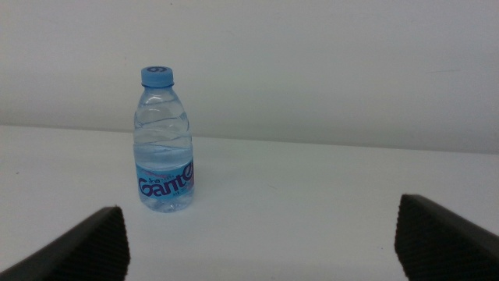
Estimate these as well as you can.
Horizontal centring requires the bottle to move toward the right.
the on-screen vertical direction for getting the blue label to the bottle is up
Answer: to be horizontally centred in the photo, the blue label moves right.
